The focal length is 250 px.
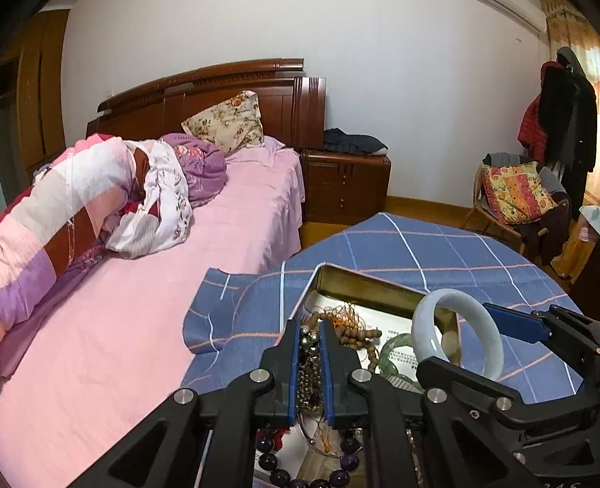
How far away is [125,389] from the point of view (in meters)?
0.272

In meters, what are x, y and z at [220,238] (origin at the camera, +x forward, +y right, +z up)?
(0.639, -0.212, 0.015)

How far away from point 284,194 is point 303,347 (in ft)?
2.866

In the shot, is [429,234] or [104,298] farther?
[104,298]

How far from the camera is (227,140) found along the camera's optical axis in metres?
1.201

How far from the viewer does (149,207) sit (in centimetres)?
59.2

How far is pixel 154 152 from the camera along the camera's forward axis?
0.722m

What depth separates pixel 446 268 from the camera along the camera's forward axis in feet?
1.019

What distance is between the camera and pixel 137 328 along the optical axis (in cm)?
37.8

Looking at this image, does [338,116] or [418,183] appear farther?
[418,183]

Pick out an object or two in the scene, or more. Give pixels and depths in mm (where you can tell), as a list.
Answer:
- pink sheet (144, 328): 380 mm
- metallic bead strand (311, 364)
- cushion (517, 191)
- wooden nightstand (345, 183): 1433 mm

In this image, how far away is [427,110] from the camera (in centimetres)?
146.1

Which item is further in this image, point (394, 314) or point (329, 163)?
point (329, 163)

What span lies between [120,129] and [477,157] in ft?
9.409

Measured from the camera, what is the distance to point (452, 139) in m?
1.547

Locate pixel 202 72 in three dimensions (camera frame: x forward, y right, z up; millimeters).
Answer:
(1280, -660, 1170)

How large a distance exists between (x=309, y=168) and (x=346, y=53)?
0.911 metres

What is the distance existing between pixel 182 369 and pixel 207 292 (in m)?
0.165
